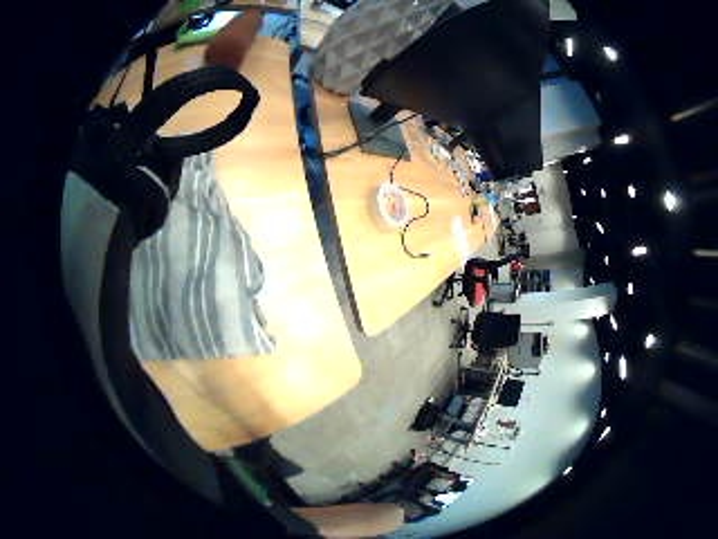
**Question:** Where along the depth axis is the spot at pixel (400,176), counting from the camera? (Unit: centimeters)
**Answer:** 48.2 cm

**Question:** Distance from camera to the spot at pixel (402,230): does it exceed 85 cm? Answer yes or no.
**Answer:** no

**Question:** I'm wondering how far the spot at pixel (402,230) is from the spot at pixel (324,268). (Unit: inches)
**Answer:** 10.4 in

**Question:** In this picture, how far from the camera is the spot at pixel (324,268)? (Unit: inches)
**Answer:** 9.6 in

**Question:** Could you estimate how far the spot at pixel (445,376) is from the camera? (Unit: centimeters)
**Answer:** 175.9 cm

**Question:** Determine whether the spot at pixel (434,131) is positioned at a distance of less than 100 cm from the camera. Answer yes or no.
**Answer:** yes

